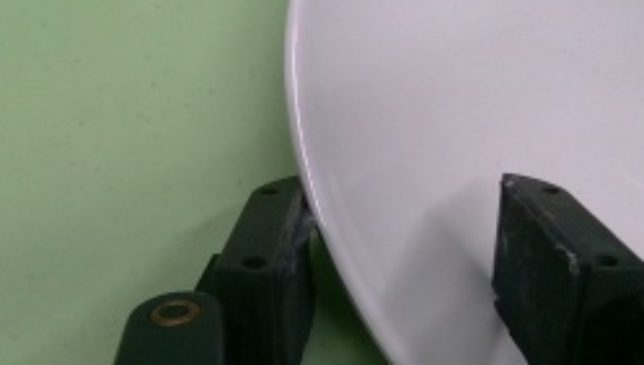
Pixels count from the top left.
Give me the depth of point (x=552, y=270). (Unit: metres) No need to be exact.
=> about 0.07 m
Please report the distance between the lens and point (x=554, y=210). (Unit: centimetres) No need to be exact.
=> about 8 cm
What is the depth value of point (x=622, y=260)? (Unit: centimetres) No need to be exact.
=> about 7 cm
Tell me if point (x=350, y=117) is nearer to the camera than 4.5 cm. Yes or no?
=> no
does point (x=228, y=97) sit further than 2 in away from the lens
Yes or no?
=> yes
